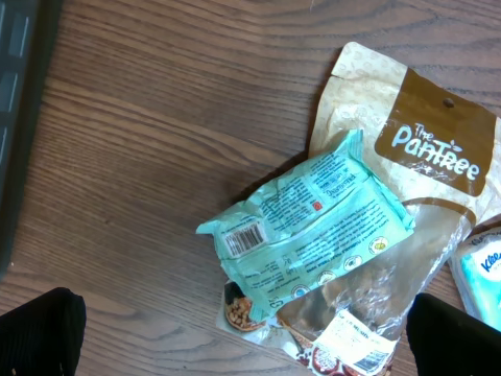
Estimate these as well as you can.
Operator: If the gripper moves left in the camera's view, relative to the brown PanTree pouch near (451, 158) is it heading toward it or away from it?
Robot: Away from it
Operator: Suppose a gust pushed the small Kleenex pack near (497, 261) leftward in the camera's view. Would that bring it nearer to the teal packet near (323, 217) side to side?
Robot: Yes
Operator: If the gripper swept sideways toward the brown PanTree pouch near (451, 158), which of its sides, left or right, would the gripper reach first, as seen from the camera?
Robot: Left
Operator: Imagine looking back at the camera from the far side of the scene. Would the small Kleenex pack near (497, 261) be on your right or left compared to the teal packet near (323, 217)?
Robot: Left
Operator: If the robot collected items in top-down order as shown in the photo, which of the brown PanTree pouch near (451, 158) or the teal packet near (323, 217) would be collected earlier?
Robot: The brown PanTree pouch
